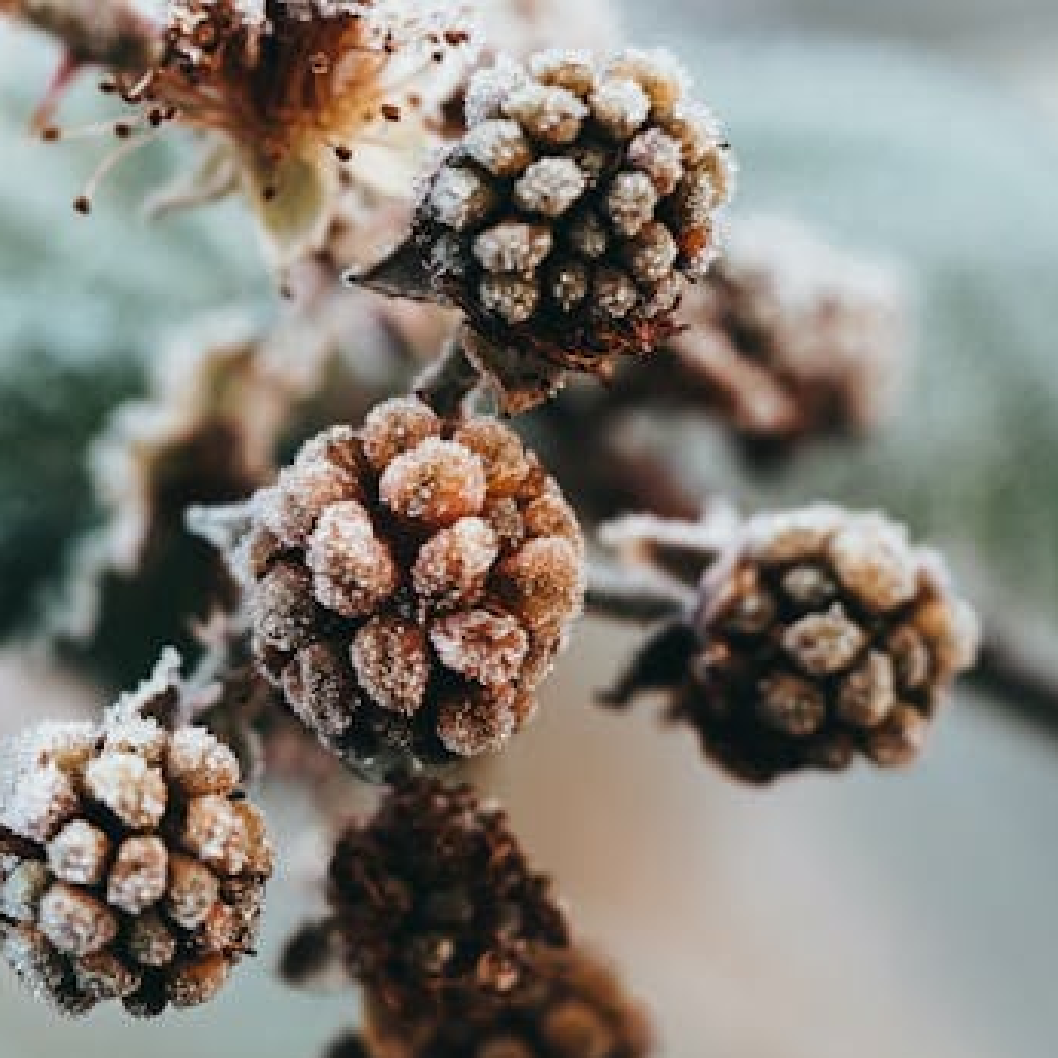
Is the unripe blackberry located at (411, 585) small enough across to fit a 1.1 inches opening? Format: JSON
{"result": true}
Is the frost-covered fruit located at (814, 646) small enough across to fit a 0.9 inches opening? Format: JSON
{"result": true}
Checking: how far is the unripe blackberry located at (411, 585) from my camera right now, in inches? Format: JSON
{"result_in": 5.2}
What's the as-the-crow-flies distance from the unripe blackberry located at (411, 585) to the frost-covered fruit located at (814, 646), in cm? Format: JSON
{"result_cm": 2.0}
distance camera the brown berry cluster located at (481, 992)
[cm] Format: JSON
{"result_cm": 14.5}
